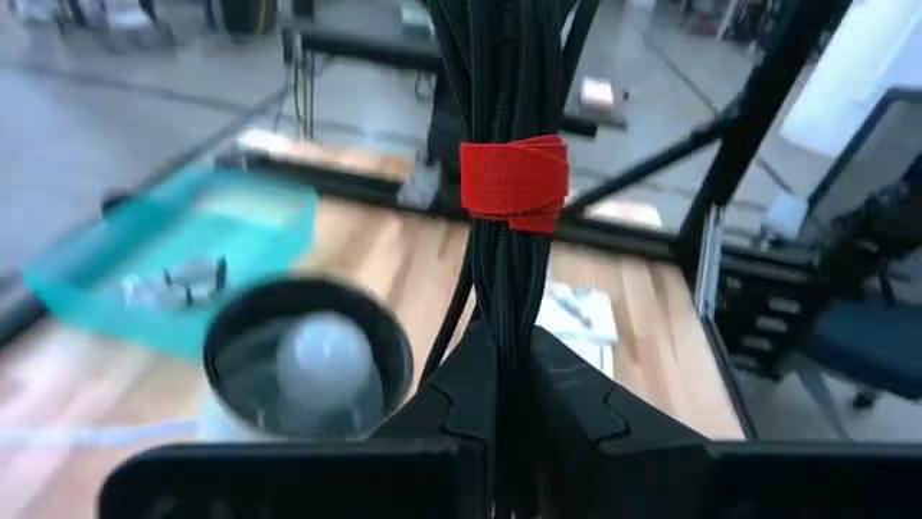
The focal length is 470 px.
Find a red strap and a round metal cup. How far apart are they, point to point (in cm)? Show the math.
Red strap: at (513, 182), depth ≈ 8.8 cm
Round metal cup: at (301, 359), depth ≈ 25.9 cm
Offset across the image ≈ 12.1 cm
Depth offset = 25.9 − 8.8 = 17.1 cm
Distance = √(offset across the image² + depth offset²) = √(12.1² + 17.1²) = 20.9 cm
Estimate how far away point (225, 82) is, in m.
3.149
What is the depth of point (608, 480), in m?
0.052
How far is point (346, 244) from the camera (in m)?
0.634
